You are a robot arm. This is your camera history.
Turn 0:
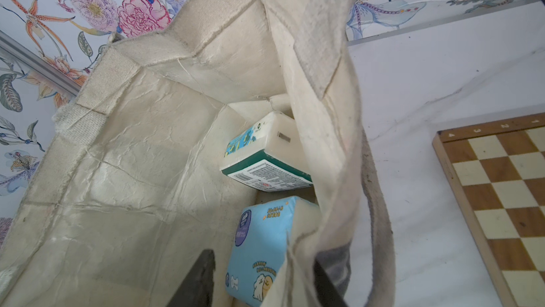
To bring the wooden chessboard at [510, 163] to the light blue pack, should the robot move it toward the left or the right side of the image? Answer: left
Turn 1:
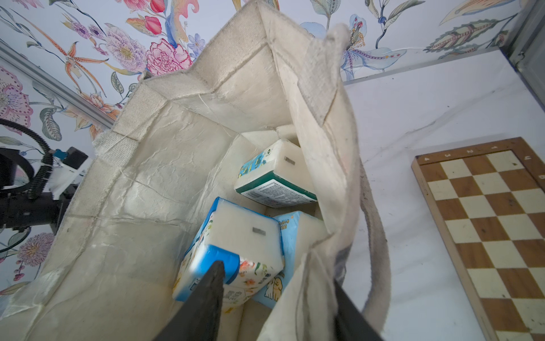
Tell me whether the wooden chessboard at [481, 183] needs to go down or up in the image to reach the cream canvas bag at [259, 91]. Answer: up
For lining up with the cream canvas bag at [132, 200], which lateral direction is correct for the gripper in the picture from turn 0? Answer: left
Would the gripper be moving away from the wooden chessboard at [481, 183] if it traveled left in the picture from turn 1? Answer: yes
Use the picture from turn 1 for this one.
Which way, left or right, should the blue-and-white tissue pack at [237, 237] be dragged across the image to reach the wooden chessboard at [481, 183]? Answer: right
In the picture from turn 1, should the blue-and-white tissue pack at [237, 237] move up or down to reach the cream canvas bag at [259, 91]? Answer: up
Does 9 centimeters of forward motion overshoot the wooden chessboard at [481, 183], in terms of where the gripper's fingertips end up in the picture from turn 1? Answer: no
